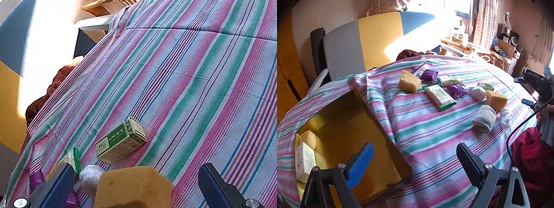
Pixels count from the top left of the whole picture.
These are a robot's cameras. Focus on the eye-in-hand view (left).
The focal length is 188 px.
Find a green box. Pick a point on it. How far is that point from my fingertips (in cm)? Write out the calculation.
Where the fingertips would meet: pixel (137, 164), depth ≈ 12.9 cm
Green box: pixel (121, 145), depth ≈ 24.9 cm
Forward = object depth − fingertip depth = 24.9 − 12.9 = 12.0 cm
Right of the fingertips ≈ -2.0 cm
Down from the fingertips ≈ 0.8 cm
Distance = √(forward² + right² + down²) = √(12.0² + (-2.0)² + 0.8²) = 12.2 cm
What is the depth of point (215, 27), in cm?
27.8
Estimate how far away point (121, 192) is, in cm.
17.7
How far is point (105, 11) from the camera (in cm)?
112.1
